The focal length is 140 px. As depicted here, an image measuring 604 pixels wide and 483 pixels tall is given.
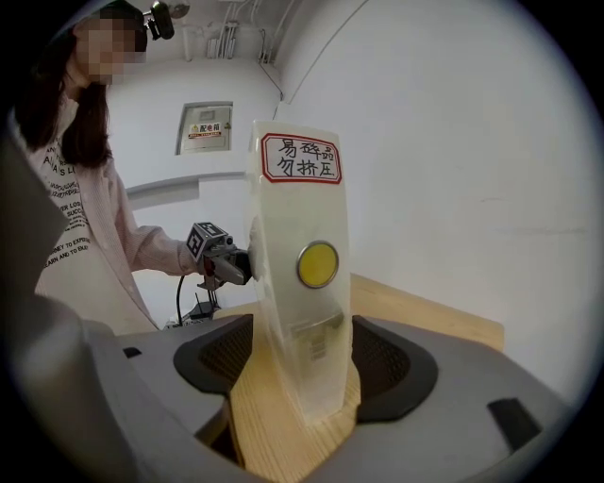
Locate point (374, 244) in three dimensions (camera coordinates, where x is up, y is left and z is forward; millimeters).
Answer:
(-6, -281, 533)

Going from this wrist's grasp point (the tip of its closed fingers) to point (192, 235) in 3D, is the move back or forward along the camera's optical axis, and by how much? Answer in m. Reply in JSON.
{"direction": "forward", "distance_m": 0.177}

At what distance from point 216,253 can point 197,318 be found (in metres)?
0.953

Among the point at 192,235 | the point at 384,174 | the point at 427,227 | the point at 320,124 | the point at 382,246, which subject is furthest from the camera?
the point at 320,124

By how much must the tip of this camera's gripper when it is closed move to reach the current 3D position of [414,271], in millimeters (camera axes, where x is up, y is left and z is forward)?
(-38, -371, 288)

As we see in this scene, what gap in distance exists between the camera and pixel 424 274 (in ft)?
1.197

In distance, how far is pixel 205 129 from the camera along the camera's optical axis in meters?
0.854

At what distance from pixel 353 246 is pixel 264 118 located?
1317 millimetres

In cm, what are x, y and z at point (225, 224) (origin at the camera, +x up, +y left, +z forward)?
(14.9, 60.4, 101.6)

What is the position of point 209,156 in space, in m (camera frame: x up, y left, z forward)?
(0.674, 0.721, 0.886)

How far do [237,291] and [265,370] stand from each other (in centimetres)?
103.5

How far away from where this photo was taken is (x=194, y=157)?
33.09 inches

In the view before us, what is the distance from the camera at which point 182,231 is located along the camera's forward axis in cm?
94.0

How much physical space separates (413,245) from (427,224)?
8.1 cm

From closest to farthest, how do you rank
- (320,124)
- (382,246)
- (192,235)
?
(192,235) < (382,246) < (320,124)

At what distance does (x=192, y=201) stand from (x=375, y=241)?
128.1 centimetres

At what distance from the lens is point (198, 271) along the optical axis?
28.7cm

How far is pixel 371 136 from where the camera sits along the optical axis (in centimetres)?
43.5

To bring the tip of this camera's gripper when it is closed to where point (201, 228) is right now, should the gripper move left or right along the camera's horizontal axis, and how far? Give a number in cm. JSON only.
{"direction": "left", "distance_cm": 22.9}

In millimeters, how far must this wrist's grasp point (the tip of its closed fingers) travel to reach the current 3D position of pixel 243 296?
1232

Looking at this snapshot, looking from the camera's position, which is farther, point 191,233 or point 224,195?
point 224,195

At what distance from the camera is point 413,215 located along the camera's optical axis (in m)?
0.374

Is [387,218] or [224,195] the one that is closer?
[387,218]

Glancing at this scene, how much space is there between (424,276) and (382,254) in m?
0.171

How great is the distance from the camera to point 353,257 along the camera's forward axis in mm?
650

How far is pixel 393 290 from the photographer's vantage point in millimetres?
459

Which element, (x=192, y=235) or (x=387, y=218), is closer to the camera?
(x=192, y=235)
